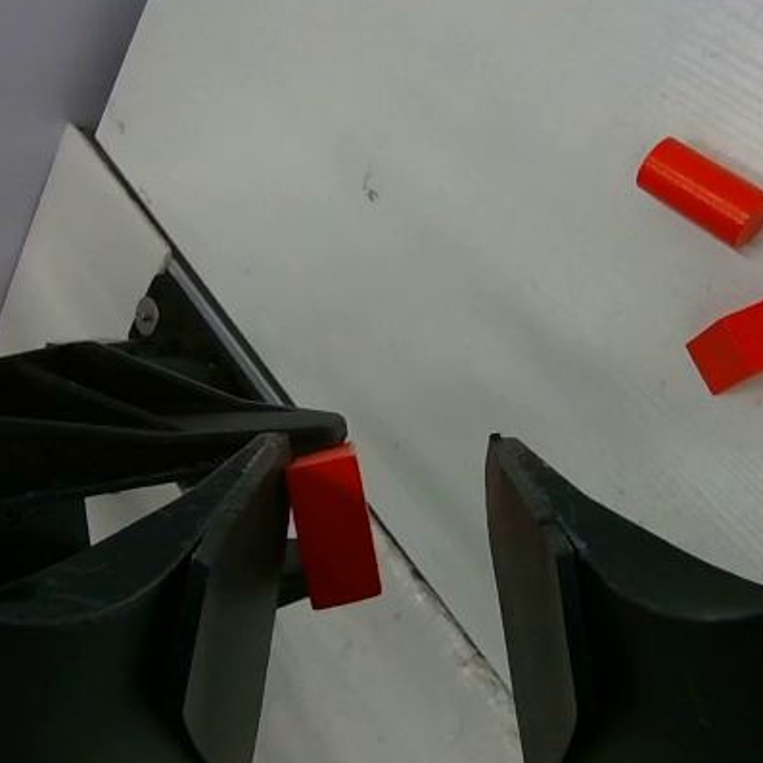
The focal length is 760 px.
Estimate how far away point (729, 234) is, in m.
0.29
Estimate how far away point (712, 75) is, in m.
0.31
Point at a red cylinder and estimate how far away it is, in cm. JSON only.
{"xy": [696, 186], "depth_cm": 29.8}
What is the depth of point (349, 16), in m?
0.44
